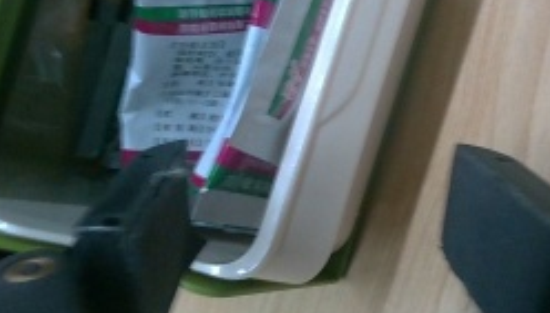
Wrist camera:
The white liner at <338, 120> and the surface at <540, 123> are 2 inches apart.
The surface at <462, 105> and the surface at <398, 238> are 2 inches apart.
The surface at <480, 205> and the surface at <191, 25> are 4 inches apart.
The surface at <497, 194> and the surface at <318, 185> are 2 inches apart.
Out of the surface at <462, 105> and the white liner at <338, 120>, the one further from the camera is the surface at <462, 105>.
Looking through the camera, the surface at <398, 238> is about 6 inches away.
